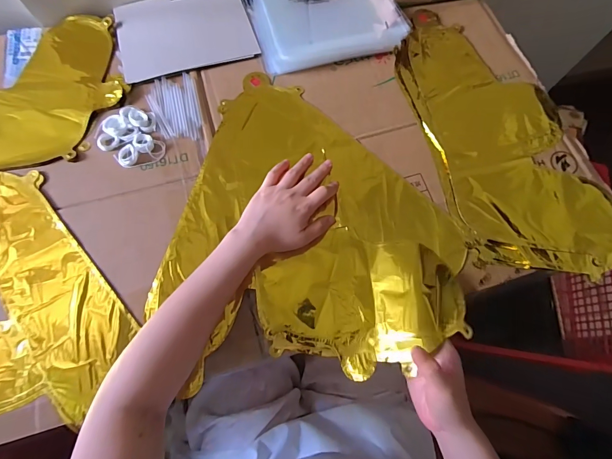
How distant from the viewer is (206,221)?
1.477 ft

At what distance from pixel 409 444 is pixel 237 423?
239 millimetres

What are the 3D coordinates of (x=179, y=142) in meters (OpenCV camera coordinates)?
(-0.179, -0.123, 0.483)

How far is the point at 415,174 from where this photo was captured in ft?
1.571

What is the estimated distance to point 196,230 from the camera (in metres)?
0.445

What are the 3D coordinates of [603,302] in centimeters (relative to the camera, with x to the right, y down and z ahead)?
(65.4, 15.8, 76.6)

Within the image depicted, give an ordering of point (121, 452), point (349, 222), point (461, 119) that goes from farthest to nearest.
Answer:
point (461, 119)
point (349, 222)
point (121, 452)

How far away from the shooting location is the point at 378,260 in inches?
17.03

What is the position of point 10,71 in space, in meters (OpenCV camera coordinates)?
(-0.450, -0.242, 0.517)

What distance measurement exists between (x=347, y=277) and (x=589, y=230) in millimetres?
336

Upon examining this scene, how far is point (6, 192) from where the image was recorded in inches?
17.86

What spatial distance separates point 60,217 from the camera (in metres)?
0.446

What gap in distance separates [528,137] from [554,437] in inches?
26.07

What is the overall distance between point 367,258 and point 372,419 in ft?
0.780

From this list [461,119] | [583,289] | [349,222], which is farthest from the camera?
[583,289]

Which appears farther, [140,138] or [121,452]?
[140,138]

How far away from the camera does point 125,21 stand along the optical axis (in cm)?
54.6

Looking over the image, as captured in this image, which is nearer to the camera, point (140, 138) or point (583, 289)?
point (140, 138)

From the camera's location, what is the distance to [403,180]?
474mm

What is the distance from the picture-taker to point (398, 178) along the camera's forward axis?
18.67 inches

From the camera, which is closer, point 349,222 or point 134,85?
point 349,222

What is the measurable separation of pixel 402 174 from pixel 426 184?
36 mm

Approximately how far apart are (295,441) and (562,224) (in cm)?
46.5
